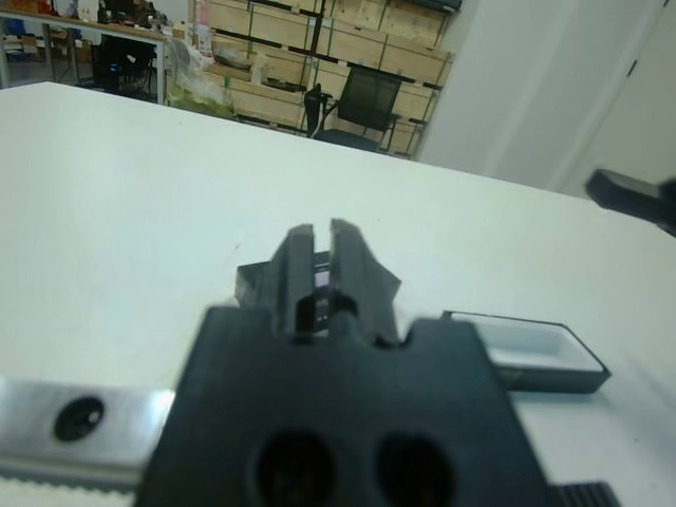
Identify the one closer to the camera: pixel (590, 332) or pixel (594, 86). pixel (590, 332)
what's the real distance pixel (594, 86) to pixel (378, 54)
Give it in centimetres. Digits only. 150
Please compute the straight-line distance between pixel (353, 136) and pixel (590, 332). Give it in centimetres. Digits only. 218
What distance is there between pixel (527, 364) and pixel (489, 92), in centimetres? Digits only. 259
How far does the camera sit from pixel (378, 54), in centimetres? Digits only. 236
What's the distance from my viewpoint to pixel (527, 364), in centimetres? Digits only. 19
